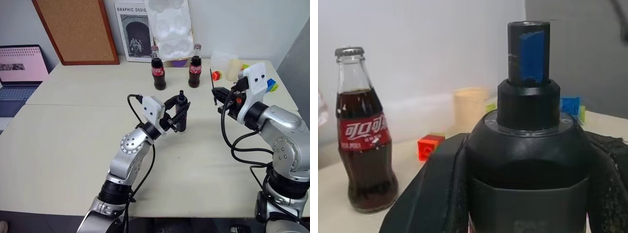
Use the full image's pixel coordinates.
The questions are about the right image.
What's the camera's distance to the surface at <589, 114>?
roughly 0.628 metres
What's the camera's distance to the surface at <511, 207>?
roughly 0.079 metres
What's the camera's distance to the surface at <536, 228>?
roughly 0.080 metres
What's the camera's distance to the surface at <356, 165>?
roughly 0.361 metres
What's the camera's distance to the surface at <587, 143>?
roughly 0.083 metres
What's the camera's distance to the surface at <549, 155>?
roughly 0.076 metres
